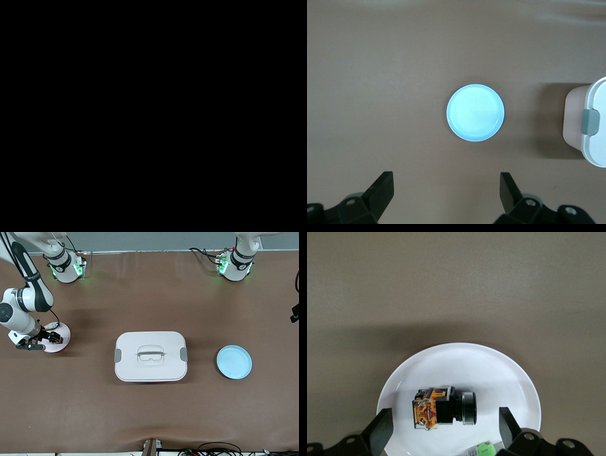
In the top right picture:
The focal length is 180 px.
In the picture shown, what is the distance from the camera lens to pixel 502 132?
61.2 centimetres

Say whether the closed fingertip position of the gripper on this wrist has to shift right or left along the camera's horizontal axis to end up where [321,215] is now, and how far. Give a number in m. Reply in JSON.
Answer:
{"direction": "left", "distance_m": 0.064}

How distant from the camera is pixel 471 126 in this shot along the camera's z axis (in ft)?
1.981

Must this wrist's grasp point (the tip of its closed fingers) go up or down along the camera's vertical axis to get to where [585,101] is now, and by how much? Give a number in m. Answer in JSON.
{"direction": "up", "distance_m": 0.093}

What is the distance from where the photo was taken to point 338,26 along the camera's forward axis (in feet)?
1.877

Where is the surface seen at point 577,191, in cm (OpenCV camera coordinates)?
(42.2, 27.7, 63.5)

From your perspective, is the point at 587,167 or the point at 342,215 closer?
the point at 342,215

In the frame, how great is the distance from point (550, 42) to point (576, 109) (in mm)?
232

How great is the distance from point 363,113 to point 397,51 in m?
0.235

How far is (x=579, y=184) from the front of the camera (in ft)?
2.076

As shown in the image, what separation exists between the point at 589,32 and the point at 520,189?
1.880ft

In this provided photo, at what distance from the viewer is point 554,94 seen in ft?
1.976

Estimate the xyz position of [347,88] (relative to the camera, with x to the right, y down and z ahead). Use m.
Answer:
(-0.364, -0.083, 0.591)

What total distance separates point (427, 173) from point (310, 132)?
416mm

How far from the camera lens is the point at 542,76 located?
59.6 centimetres

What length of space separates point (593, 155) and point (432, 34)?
57.3cm

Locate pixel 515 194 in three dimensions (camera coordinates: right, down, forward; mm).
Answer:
(37, 52, 116)

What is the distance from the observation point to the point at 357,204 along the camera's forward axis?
4.05 inches

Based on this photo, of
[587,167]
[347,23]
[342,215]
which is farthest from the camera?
[587,167]

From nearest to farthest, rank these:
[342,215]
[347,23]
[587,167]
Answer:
[342,215] → [347,23] → [587,167]

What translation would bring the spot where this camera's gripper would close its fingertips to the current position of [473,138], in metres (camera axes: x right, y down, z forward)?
(0.062, 0.019, 0.436)

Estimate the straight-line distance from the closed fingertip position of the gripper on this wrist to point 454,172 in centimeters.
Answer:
47.9

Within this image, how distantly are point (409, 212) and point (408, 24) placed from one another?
0.637 metres

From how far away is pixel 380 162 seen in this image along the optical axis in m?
0.615

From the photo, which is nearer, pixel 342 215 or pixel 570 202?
pixel 342 215

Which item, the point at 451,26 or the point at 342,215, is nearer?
the point at 342,215

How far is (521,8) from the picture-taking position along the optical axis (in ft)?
1.886
